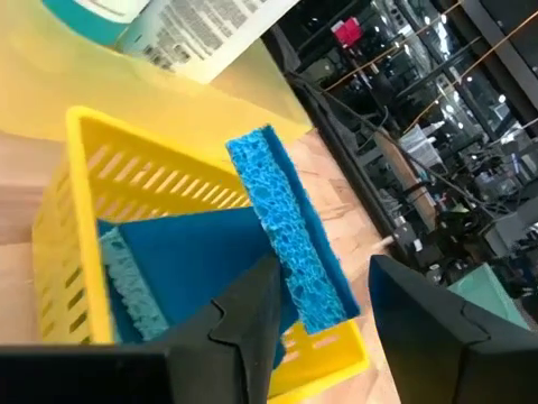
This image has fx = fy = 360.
Q: You're trying to reach the green cloth at (479,287). Move left or right? Answer in a sentence.
A: For the green cloth at (479,287), it's right.
Q: Relative to the gripper, where exactly is the blue sponge at (322,295): left/right, above/below, ahead/behind? Answer in a sentence.
A: It's 3 mm to the left, 1 mm down and 12 mm back.
Q: Along the approach direction, how far is the green cloth at (479,287) past the fingertips? Tell me briefly.
A: Looks like 263 mm.
